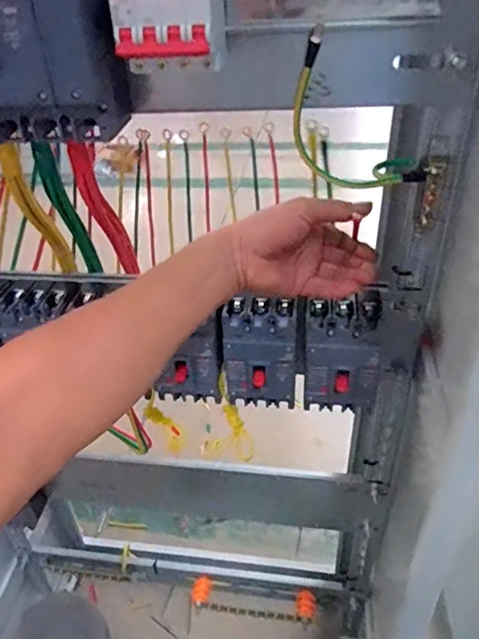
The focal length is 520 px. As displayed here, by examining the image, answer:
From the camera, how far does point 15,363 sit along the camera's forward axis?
345 millimetres

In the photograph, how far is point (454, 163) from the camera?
464mm

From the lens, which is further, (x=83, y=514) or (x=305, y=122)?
(x=83, y=514)

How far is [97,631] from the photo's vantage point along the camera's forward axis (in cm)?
66.6

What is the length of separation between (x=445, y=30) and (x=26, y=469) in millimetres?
437

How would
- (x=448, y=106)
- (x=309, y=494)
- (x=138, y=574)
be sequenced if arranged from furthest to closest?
(x=309, y=494), (x=138, y=574), (x=448, y=106)

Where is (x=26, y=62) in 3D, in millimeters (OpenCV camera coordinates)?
(-156, -188, 372)

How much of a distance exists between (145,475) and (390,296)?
3.370ft

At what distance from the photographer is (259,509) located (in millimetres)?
1353

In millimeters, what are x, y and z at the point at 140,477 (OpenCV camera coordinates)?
(-264, 420, 1390)

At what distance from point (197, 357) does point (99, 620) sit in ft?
1.297

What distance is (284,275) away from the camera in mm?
491

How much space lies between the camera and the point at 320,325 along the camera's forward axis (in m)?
0.529

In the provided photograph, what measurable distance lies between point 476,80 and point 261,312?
0.276m

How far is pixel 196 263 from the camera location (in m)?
0.439

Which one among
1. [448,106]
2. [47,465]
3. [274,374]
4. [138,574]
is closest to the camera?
[47,465]

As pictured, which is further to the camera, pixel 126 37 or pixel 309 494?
pixel 309 494

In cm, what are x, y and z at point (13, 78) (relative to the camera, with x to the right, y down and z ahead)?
(-17.1, -18.2, 38.3)

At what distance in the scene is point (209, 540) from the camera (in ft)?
4.408

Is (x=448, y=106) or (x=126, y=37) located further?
(x=448, y=106)

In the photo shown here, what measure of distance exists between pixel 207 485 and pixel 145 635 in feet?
1.190

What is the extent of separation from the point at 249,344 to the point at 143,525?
1014 millimetres

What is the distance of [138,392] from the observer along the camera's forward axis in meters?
0.393
